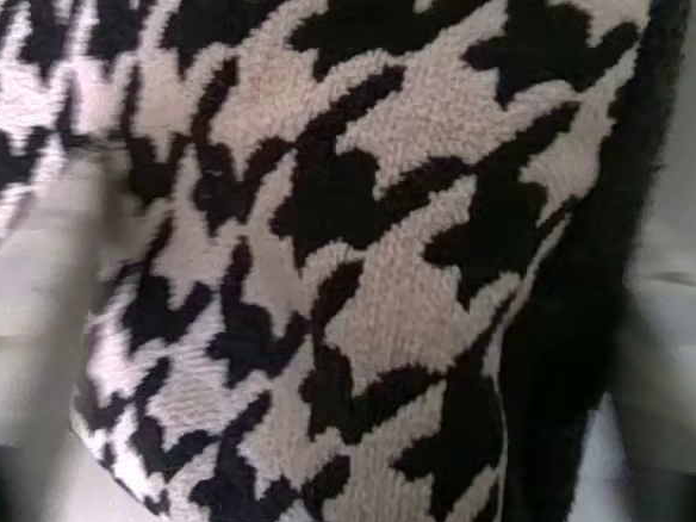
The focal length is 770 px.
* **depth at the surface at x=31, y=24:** 0.129 m
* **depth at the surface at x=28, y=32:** 0.130 m
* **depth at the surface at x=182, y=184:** 0.118 m
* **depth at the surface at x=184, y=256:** 0.123 m
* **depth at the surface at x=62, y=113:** 0.130 m
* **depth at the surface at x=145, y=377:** 0.132 m
